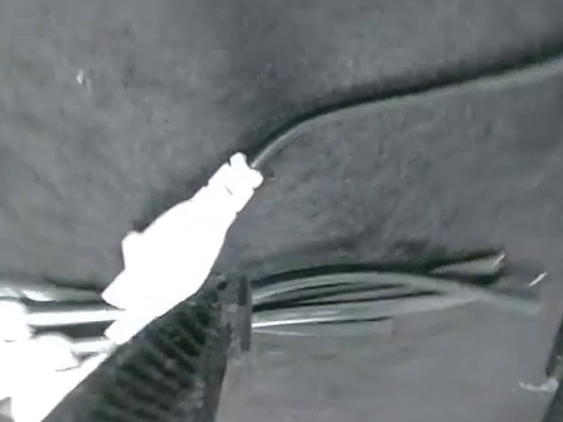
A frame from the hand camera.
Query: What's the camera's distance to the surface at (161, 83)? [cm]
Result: 11.8 cm
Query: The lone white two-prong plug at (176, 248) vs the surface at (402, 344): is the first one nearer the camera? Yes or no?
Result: Yes
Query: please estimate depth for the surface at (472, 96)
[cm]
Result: 12.4 cm
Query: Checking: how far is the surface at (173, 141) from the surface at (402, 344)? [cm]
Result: 10.1 cm
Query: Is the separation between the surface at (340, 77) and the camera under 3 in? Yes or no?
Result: No
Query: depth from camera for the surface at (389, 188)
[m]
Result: 0.139 m
